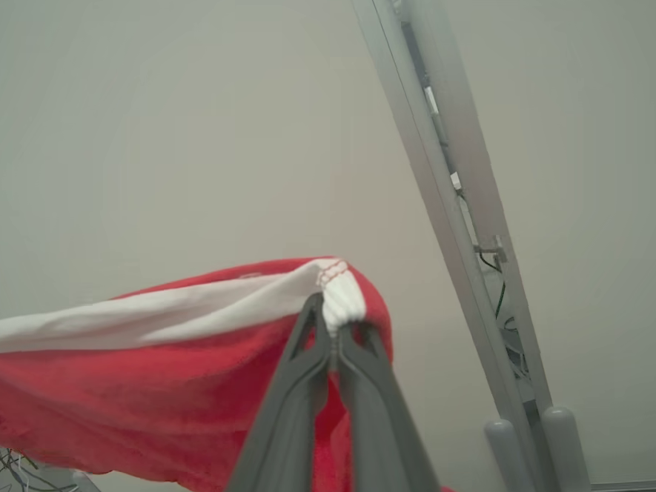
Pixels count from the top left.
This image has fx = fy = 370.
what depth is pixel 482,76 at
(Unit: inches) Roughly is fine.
12
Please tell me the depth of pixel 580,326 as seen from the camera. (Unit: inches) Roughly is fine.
15
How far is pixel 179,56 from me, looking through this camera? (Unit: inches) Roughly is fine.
15
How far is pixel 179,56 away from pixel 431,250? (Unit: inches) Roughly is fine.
13
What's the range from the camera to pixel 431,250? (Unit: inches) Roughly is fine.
16
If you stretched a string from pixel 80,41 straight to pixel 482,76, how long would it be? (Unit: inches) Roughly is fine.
16
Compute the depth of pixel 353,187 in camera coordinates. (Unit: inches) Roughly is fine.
15
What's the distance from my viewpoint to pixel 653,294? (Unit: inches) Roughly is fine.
14
